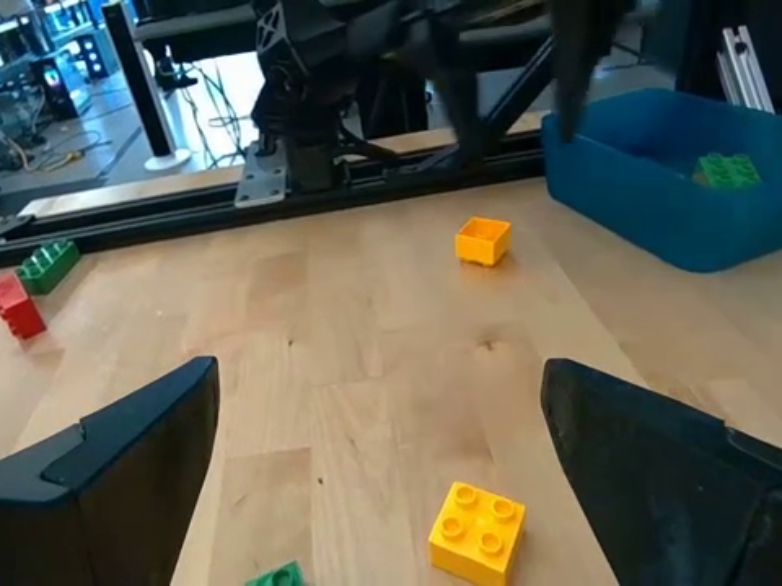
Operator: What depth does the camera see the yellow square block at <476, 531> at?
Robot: 21.6 cm
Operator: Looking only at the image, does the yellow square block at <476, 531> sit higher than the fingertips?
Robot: No
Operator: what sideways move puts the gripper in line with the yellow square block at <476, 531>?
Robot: Right 4.8 cm
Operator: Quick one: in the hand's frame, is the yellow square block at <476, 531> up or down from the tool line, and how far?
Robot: Down 10.9 cm
